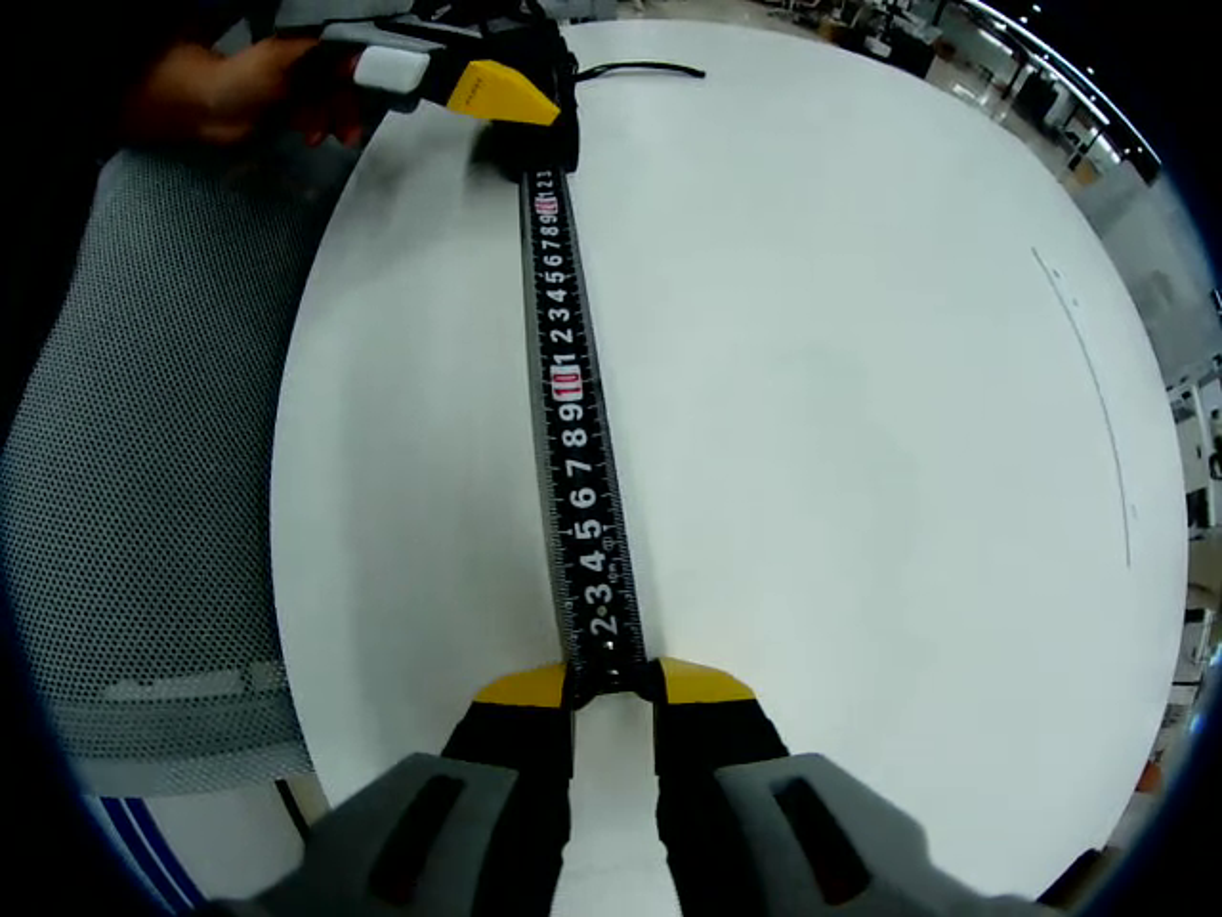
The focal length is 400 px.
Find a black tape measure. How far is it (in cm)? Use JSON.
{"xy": [583, 511], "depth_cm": 12.4}
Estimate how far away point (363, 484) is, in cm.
14.5
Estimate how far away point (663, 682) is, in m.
0.092
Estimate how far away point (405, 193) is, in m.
0.184
